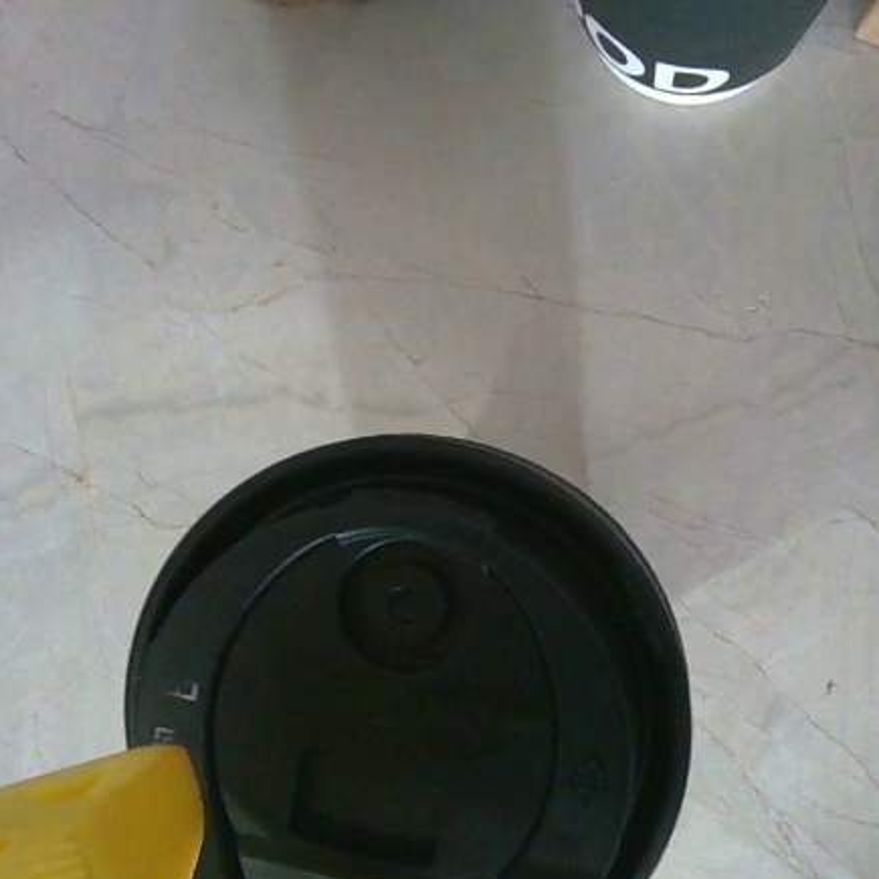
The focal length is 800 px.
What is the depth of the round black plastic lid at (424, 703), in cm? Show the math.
Actual size ≈ 8.5 cm
Endpoints: (126, 703), (688, 703)
Size in the image = 688 - 126 = 562 px
Depth = focal length * actual size / size in the image = 800 * 8.5 / 562 = 12.1 cm
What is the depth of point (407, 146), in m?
0.23
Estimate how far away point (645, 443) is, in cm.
22.5
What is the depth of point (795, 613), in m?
0.22
